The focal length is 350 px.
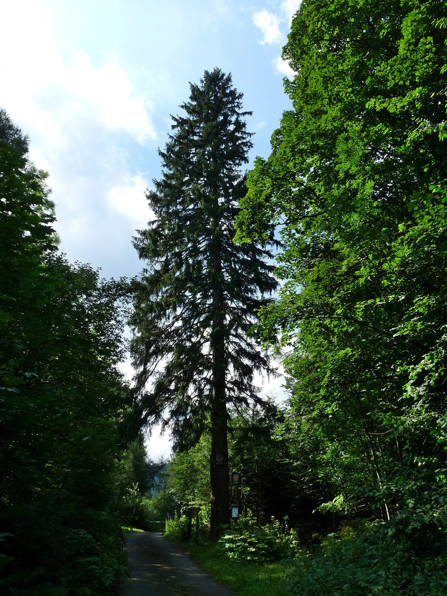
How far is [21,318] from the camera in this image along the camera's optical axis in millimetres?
5906

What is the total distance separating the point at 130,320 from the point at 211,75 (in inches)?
500

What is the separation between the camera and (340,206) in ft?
21.0

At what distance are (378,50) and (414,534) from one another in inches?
343

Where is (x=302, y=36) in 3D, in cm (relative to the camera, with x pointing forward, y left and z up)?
(952, -215, 711)

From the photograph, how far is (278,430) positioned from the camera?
1080 centimetres

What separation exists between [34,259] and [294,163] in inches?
233

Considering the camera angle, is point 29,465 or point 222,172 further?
point 222,172

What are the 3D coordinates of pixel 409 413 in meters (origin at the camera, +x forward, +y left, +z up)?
(5.36, -2.84, -1.77)

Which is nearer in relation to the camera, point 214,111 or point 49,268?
point 49,268

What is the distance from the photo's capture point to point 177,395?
13.0m

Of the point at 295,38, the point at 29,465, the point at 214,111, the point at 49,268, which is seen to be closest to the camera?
the point at 29,465

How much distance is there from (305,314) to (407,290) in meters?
1.99

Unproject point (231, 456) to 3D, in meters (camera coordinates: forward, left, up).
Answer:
(18.45, -0.40, -8.35)

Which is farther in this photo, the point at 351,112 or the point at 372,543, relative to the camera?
the point at 351,112

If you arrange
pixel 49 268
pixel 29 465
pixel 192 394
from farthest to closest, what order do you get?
1. pixel 192 394
2. pixel 49 268
3. pixel 29 465

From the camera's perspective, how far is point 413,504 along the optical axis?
4.85m

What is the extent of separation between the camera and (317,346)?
357 inches

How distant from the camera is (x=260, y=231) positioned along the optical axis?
29.8 feet

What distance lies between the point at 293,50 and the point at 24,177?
8.23 meters

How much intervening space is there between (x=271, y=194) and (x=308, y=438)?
6648 millimetres

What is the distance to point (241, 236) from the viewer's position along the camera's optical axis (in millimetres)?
9578

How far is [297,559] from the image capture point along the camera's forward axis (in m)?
8.27
